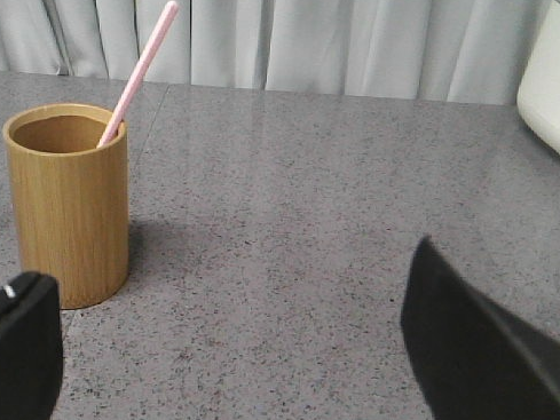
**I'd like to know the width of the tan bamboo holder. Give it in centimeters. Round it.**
8 cm.

